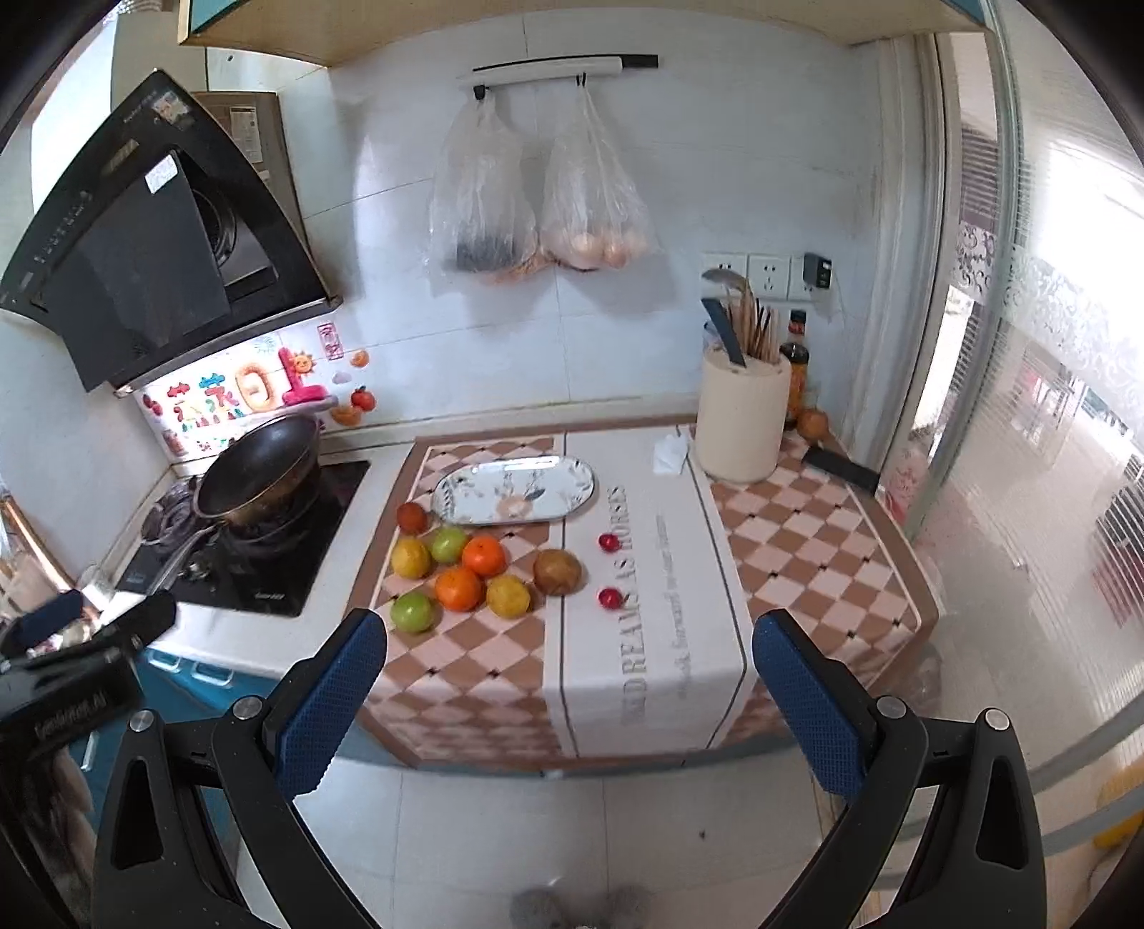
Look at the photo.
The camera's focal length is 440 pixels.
The longest side of the oval floral plate seen at (545, 488) is approximately 0.28 meters.
The knife block seen at (741, 401) is at a depth of 0.63 meters.
